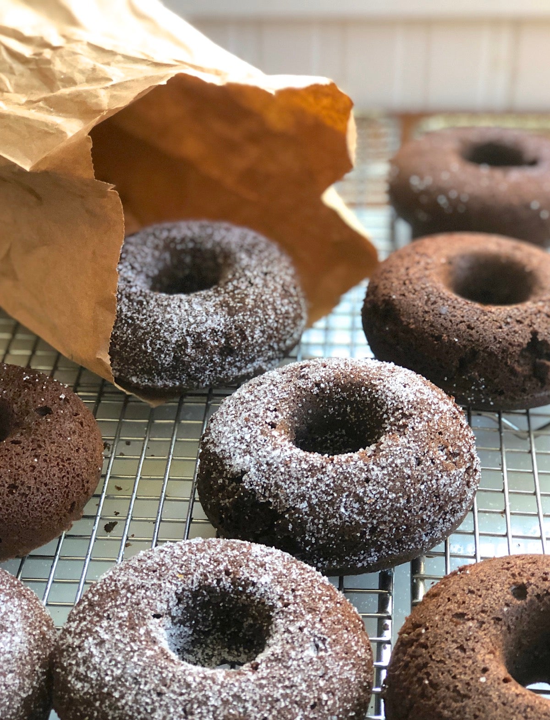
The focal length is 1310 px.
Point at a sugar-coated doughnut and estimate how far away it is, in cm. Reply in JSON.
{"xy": [338, 464], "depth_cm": 36.5}
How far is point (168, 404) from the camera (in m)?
0.441
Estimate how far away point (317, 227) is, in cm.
49.2
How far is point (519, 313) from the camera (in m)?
0.424
